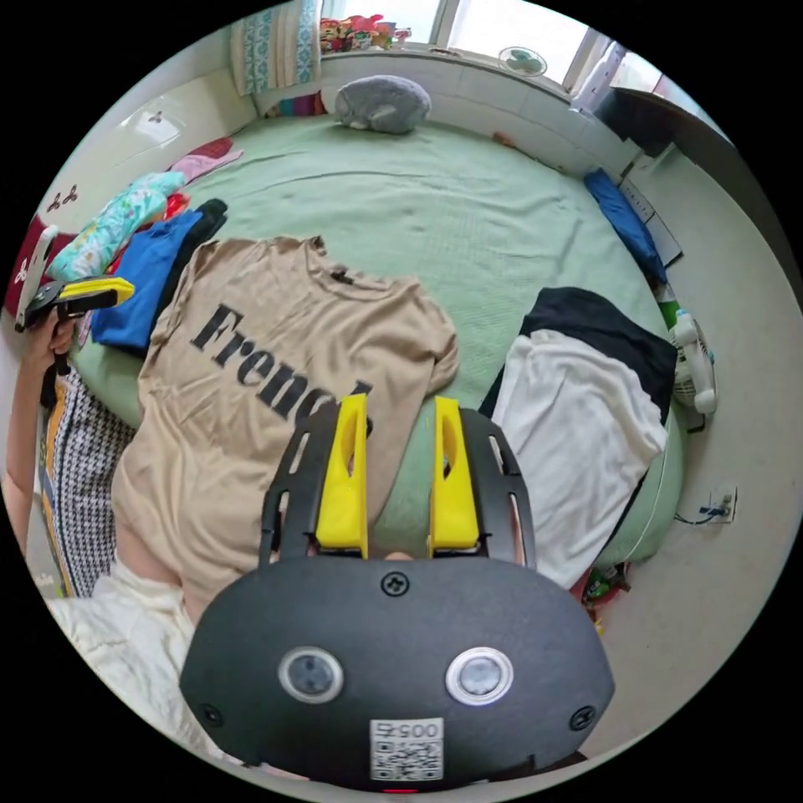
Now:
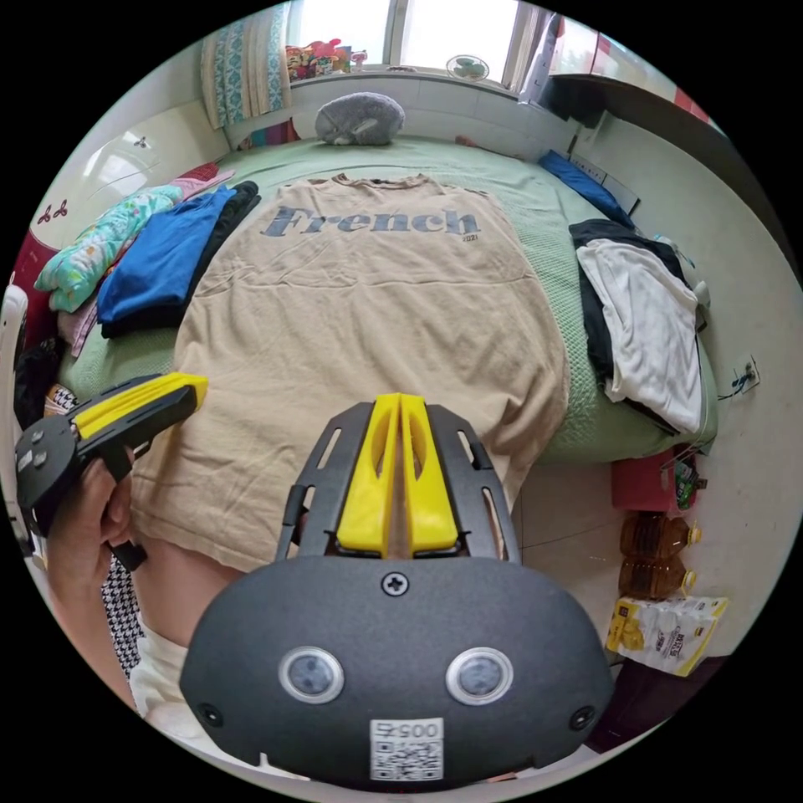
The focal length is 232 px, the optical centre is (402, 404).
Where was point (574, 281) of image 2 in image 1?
[483, 384]
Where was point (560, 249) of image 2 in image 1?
[500, 329]
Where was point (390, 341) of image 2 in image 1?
[248, 437]
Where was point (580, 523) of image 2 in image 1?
hidden
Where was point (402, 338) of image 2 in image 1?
[256, 436]
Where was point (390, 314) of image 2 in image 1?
[255, 411]
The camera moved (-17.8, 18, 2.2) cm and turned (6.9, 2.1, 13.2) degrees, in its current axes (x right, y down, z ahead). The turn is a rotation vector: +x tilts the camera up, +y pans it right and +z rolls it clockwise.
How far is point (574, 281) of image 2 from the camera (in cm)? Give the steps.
Match in image 1: (483, 384)
Lens distortion: too large to triangulate
Estimated depth ≈ 28.1 cm
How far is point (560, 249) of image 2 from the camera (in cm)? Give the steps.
Match in image 1: (500, 329)
Lens distortion: too large to triangulate
Estimated depth ≈ 30.7 cm
